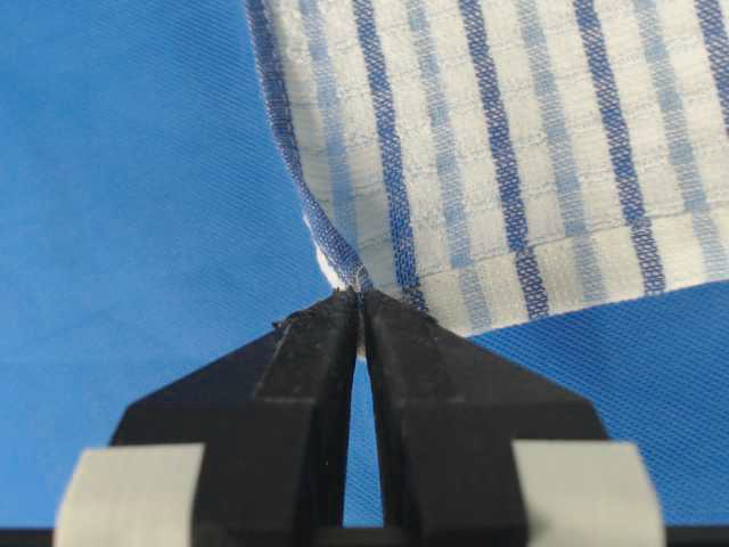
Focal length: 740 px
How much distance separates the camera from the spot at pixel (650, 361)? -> ~18.8 cm
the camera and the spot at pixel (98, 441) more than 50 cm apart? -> no
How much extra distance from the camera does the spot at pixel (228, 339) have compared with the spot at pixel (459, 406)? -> ~13.7 cm
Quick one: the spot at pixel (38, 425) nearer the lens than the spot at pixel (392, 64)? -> no
